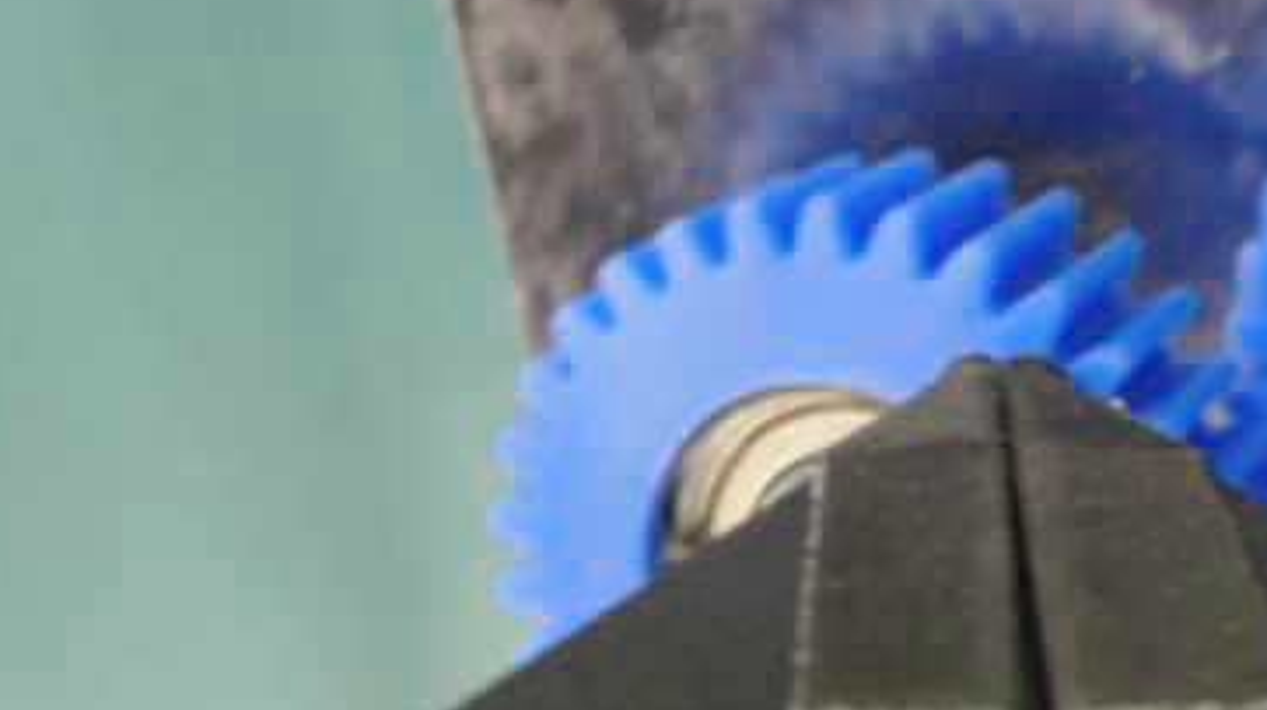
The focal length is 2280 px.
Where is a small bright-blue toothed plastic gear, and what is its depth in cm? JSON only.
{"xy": [848, 274], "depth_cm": 18.4}
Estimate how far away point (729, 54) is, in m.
0.216
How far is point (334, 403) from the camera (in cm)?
25.5
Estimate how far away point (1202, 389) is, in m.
0.184
